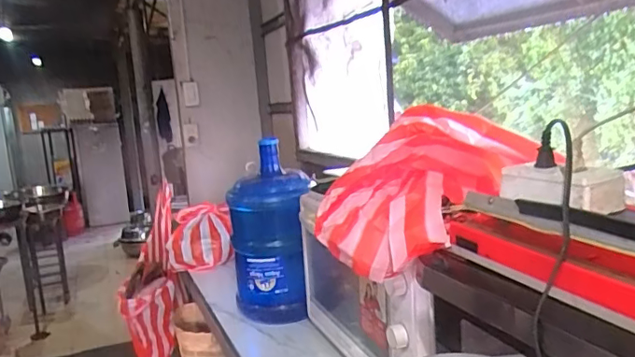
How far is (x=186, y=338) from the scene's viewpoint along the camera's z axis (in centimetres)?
189.8

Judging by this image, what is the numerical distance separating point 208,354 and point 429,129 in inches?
53.79

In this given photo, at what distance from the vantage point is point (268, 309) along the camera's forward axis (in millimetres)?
1426

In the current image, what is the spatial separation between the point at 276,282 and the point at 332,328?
0.209m

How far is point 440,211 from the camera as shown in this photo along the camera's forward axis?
0.871 meters

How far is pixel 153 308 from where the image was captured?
76.55 inches

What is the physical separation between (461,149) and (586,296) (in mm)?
419

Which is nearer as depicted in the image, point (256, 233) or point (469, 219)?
point (469, 219)

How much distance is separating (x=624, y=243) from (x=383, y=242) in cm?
43.2

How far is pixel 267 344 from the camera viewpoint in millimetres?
1435

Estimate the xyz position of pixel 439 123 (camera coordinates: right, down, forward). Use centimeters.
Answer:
(20.7, -9.3, 89.9)

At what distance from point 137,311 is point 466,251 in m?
1.456

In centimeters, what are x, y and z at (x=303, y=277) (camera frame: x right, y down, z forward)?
(-3.7, 25.5, 137.0)

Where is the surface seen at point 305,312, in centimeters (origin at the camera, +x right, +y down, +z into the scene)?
(-3.1, 35.5, 140.1)

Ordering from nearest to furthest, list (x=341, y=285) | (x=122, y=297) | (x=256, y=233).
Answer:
1. (x=341, y=285)
2. (x=256, y=233)
3. (x=122, y=297)

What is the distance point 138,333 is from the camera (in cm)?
188.3

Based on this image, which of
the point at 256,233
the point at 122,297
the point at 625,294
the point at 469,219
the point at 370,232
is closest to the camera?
the point at 625,294

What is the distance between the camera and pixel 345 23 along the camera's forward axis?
6.265ft

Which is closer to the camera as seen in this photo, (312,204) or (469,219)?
(469,219)

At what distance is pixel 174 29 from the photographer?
2.606 metres

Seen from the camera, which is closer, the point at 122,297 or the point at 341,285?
the point at 341,285

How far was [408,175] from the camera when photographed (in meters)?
1.002

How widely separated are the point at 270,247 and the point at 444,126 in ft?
2.156
